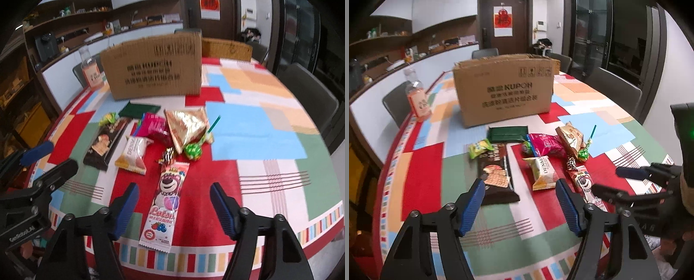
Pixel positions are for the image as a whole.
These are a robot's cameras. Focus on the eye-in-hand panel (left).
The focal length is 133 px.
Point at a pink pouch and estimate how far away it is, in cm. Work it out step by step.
Location: (153, 127)
Edges: (153, 140), (161, 116)
Span in the image = √((161 − 153)² + (140 − 116)²) = 25 px
Actual span ≈ 4.2 cm
Depth = focal length × actual span ÷ span in the image = 133 × 4.2 ÷ 25 = 22.3 cm
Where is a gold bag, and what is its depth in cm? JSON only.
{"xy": [185, 125], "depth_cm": 19.6}
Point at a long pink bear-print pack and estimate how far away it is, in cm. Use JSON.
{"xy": [168, 198], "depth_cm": 16.0}
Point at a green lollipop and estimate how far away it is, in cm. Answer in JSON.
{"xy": [193, 150], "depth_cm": 18.9}
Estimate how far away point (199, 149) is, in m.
0.19
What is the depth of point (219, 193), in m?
0.10
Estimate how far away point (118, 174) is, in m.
0.20
